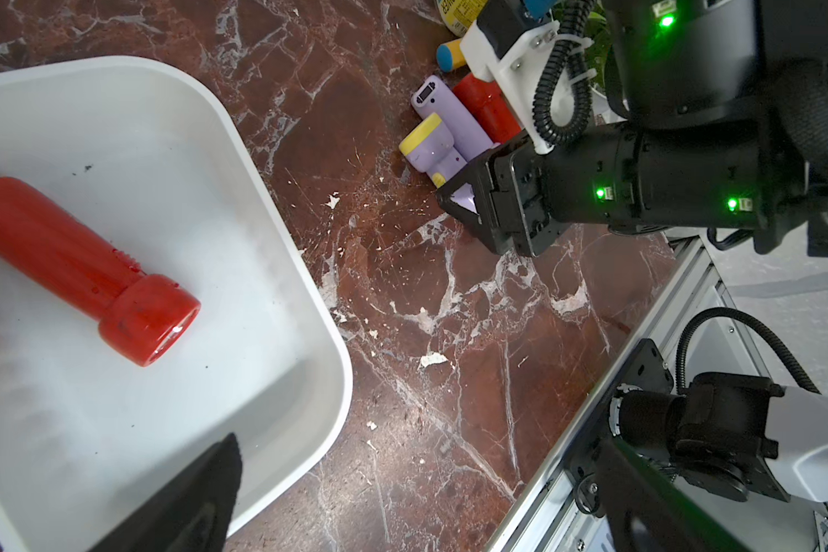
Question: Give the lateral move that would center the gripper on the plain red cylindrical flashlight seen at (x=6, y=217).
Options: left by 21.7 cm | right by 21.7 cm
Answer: left by 21.7 cm

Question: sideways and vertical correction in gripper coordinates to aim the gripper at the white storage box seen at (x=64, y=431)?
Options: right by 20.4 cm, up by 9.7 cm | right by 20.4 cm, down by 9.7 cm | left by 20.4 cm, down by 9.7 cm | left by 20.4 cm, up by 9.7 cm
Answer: left by 20.4 cm, down by 9.7 cm

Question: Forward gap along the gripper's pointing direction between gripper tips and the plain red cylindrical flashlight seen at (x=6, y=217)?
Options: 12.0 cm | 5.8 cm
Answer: 12.0 cm

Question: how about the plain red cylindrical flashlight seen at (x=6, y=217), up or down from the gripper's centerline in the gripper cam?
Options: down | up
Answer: up

